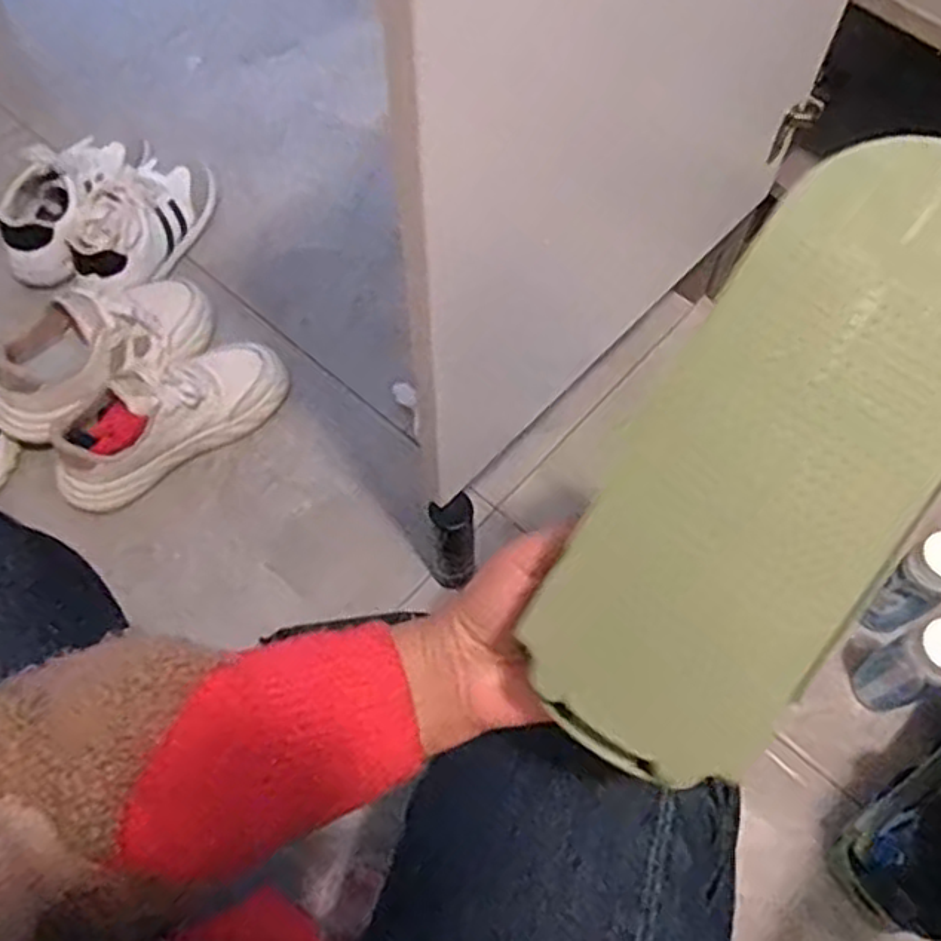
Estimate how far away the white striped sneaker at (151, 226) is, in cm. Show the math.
Edge pixels: (76, 218), (211, 218)
Actual span across the line of sight ≈ 15.2 cm
Span in pixels = 211 − 76 = 135 px
Focal length ≈ 880 px
Depth = focal length × actual span ÷ span in pixels = 880 × 15.2 ÷ 135 = 99.1 cm
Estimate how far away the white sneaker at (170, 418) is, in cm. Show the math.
Edge pixels: (55, 484), (278, 355)
Actual span across the line of sight ≈ 25.8 cm
Span in pixels = √((278 − 55)² + (484 − 355)²) = 258 px
Depth = focal length × actual span ÷ span in pixels = 880 × 25.8 ÷ 258 = 88.0 cm
